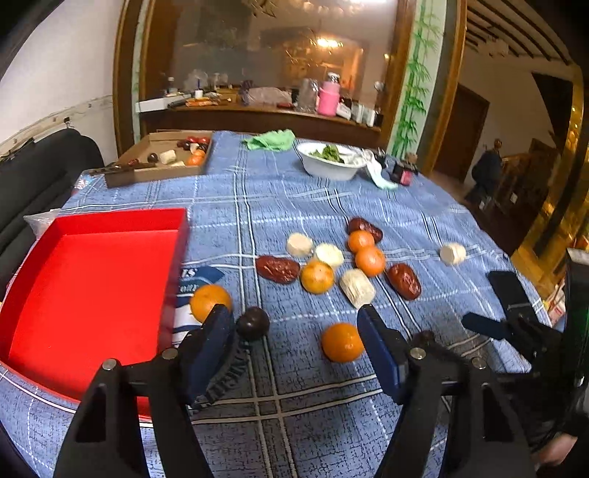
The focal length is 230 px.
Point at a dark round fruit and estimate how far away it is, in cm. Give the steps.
Location: (254, 322)
Endpoints: (242, 314), (265, 335)
Size in the image = √((265 − 242)² + (335 − 314)²) = 31 px
Physical size ≈ 2.5 cm
Depth = focal length × physical size ÷ size in the image = 230 × 2.5 ÷ 31 = 18.5 cm
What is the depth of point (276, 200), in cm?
35.2
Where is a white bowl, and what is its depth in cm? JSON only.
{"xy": [317, 166], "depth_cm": 42.4}
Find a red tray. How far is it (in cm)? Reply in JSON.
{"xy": [119, 314], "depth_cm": 16.0}
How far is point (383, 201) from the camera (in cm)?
36.5
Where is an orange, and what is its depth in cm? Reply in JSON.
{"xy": [342, 346], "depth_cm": 15.8}
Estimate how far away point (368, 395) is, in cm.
14.4
